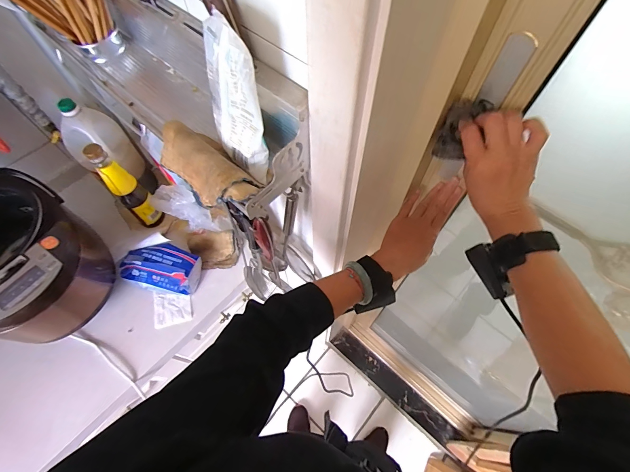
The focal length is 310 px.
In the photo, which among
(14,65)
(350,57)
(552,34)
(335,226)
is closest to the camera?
(350,57)

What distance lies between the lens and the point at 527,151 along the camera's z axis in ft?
1.098

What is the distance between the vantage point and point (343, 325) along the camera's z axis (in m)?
1.402

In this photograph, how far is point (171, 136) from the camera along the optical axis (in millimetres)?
365

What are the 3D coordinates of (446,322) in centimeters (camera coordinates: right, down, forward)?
(59.8, 39.5, 143.1)

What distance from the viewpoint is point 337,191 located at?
392 mm

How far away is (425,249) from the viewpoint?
19.14 inches

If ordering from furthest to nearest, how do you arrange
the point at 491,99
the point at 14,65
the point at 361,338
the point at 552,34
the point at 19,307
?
the point at 361,338, the point at 14,65, the point at 19,307, the point at 491,99, the point at 552,34

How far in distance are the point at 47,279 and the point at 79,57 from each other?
37.1 cm

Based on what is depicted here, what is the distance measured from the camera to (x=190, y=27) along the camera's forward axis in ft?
1.304

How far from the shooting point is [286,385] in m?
1.278

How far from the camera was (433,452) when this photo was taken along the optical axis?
121.8 cm

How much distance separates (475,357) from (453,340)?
10.4cm

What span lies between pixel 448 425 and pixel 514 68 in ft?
4.382

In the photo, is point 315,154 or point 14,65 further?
point 14,65

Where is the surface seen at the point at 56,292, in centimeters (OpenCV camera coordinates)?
(-45.4, 9.9, 55.0)

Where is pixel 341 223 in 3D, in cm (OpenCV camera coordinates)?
(3.9, -1.8, 46.5)

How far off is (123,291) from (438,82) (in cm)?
75.1

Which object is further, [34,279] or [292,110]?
[34,279]

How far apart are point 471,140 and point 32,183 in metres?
0.841

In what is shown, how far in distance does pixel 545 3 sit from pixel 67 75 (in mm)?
767

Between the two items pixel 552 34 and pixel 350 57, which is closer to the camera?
pixel 350 57

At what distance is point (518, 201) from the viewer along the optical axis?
1.157ft
